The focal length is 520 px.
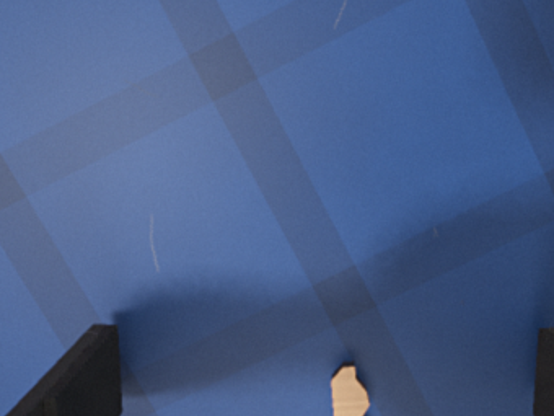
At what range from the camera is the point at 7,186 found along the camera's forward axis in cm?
12.3

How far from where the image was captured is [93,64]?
113 mm

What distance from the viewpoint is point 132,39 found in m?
0.111

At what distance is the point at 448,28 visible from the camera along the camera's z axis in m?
0.101
